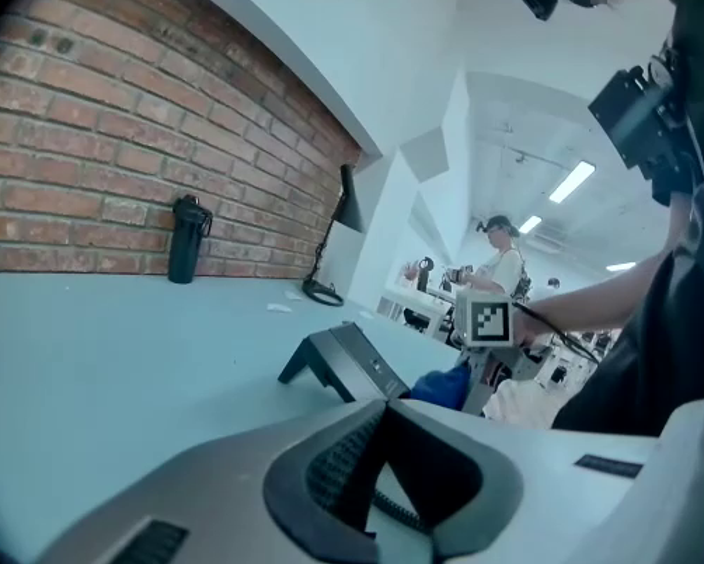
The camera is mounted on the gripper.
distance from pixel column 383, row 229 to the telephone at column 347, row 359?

882 mm.

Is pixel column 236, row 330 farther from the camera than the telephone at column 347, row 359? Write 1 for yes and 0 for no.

1

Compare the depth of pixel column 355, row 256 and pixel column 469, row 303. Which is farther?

Pixel column 355, row 256.

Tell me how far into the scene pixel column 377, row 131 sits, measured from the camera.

791 mm.

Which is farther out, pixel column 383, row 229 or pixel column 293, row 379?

Pixel column 383, row 229.

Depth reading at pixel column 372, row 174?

954 mm.

